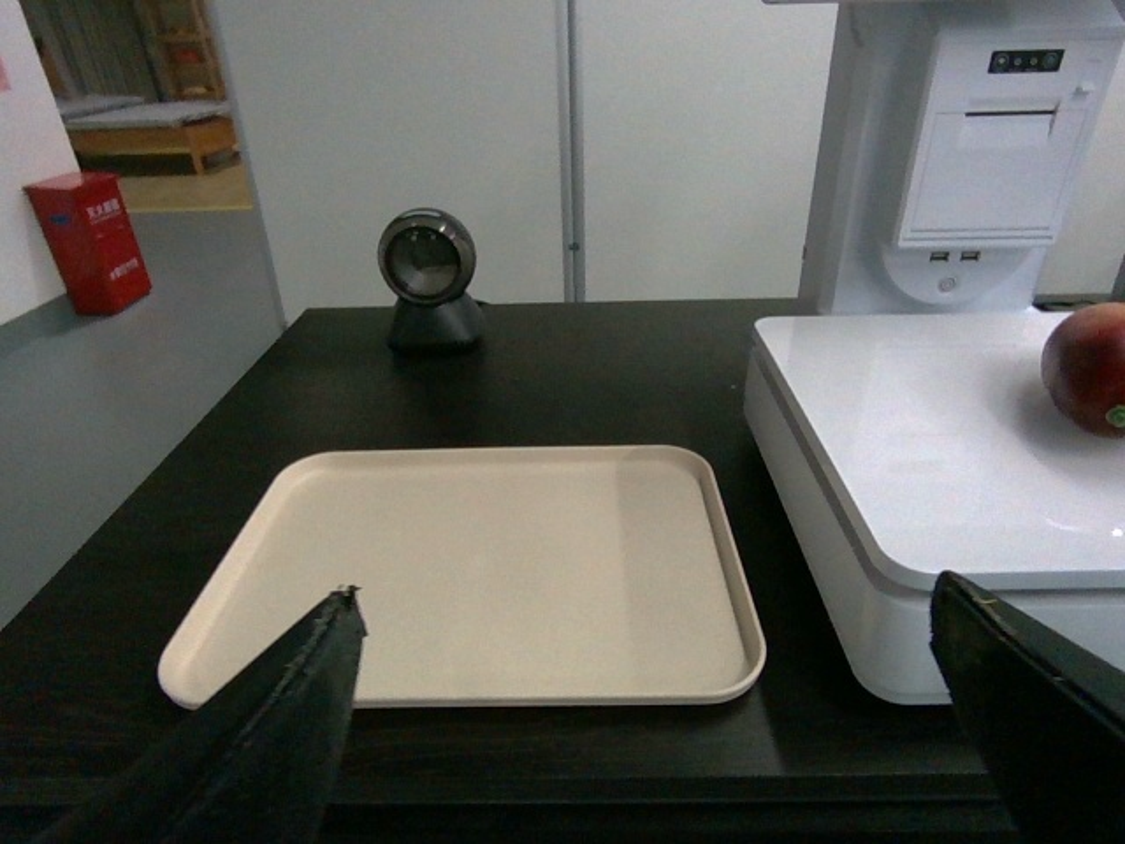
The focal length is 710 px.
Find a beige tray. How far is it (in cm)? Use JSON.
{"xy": [524, 575], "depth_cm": 42.1}
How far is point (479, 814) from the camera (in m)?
0.308
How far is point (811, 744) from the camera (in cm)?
32.2
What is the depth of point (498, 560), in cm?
43.5
